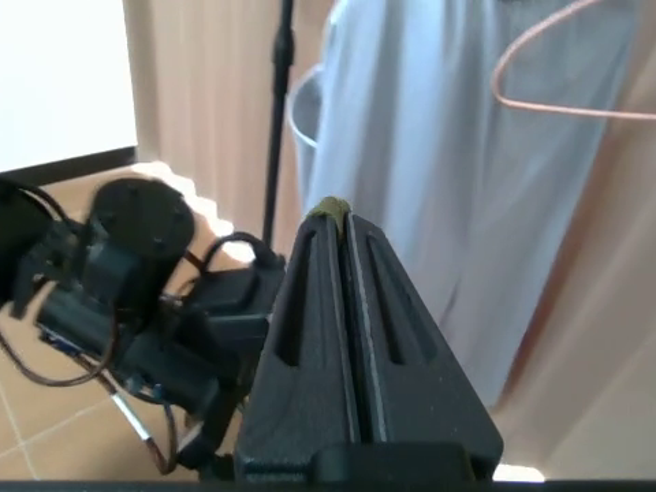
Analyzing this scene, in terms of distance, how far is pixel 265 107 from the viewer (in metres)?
1.02

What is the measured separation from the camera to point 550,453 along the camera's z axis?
33.99 inches

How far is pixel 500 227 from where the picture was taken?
0.53 metres

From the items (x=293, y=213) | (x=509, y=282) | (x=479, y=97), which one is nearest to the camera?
(x=479, y=97)

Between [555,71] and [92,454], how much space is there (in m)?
1.11

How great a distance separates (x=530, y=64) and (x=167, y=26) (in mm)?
1021

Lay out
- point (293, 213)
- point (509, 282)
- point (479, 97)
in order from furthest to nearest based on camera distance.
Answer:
1. point (293, 213)
2. point (509, 282)
3. point (479, 97)

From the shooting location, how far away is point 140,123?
4.823 ft

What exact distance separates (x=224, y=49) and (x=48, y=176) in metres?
1.17

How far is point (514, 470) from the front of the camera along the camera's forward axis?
3.138 ft

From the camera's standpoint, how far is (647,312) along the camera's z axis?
65.8cm

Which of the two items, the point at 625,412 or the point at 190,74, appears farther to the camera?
the point at 190,74

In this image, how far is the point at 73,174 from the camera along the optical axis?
5.831 feet

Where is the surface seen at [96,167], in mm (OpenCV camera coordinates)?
(-958, -325, 1800)

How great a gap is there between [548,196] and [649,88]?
199 millimetres

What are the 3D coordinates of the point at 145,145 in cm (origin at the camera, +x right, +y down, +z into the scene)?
(-62.7, -34.6, 150.8)

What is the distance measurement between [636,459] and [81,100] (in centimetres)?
192.5

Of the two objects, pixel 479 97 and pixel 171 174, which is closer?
pixel 479 97

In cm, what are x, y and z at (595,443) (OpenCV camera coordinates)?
(46.5, 34.4, 79.0)

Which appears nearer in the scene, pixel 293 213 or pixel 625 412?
pixel 625 412

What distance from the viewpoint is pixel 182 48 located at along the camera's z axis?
113.4cm

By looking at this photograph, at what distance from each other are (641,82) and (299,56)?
57.5cm

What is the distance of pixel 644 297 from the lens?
651 millimetres
